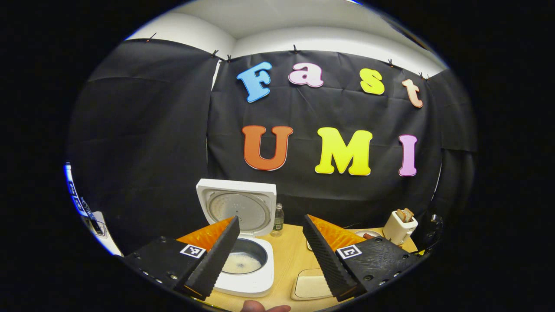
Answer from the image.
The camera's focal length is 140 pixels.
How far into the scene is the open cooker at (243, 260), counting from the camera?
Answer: 34.3 cm
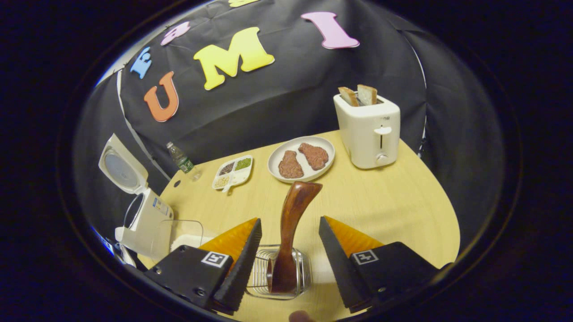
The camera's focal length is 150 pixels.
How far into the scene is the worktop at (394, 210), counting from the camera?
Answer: 20.4 cm
